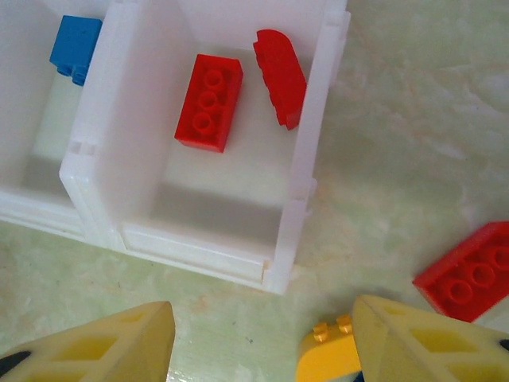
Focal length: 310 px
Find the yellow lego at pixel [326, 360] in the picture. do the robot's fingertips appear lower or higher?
higher
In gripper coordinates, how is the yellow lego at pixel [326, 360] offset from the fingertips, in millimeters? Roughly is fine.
38 to the right, 90 down, 50 forward
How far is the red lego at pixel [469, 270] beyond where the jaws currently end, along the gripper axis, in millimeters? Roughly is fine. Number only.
76
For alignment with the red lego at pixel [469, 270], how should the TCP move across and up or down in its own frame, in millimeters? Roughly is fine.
124 to the right, 46 down
